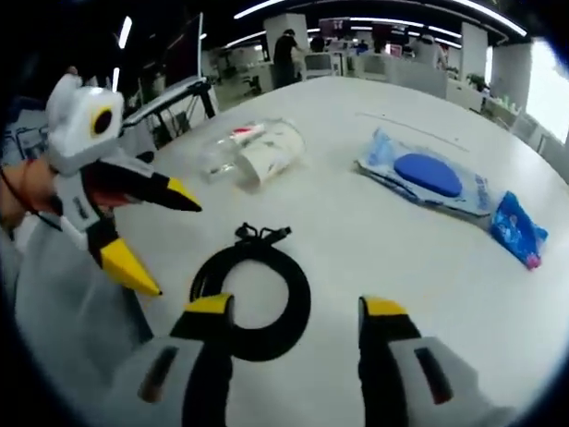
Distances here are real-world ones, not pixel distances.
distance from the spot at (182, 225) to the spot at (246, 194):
10.1 cm
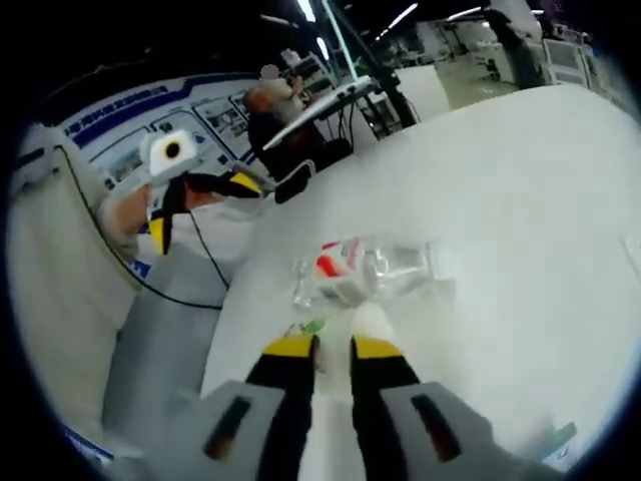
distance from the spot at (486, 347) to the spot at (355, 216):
23.4 cm
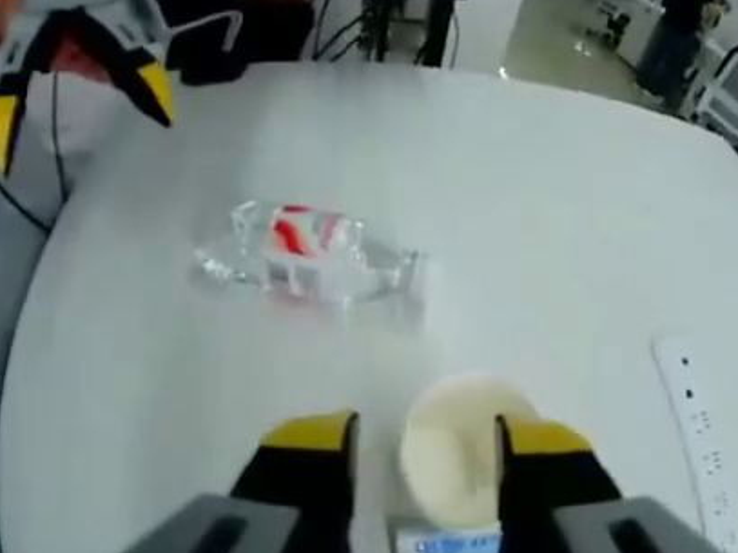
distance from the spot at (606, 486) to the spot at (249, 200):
32.8 cm
